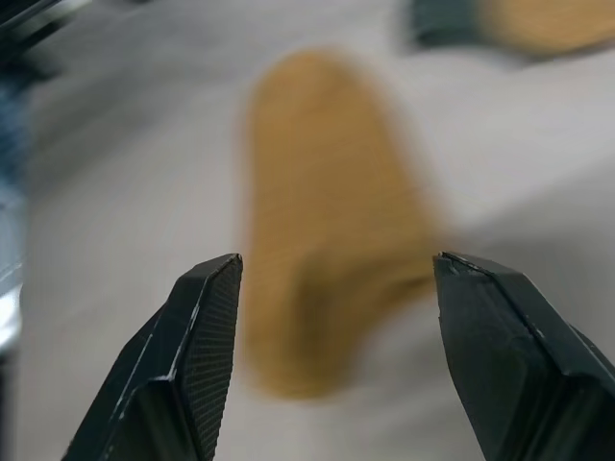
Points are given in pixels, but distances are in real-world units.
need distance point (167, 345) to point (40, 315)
0.154m.
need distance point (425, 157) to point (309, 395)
0.101m.
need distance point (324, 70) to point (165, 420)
0.180m.
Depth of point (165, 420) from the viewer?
0.060m.
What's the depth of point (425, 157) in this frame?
0.153m.
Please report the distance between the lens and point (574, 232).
0.121m.
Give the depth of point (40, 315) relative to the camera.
0.177m.
